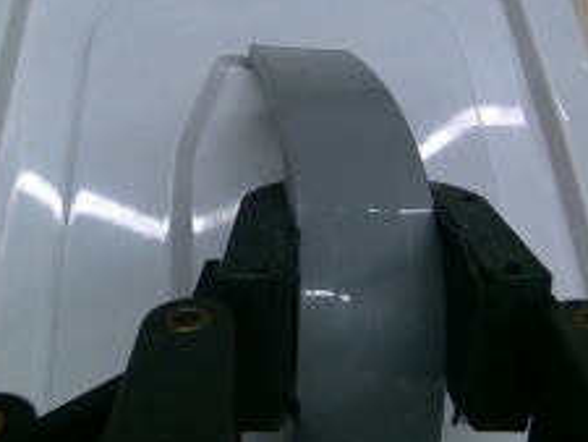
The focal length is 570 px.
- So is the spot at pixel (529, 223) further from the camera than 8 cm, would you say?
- Yes.
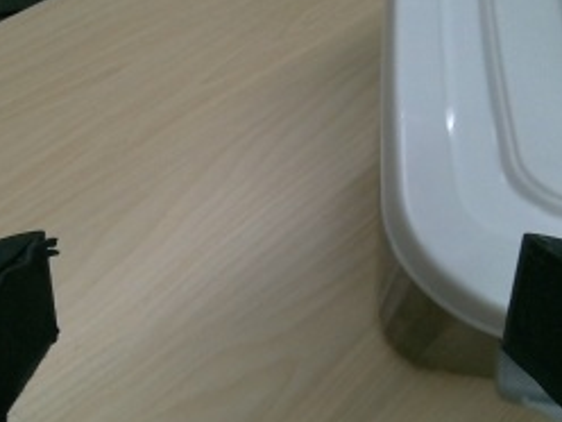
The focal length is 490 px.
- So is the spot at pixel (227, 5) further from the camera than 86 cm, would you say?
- No.
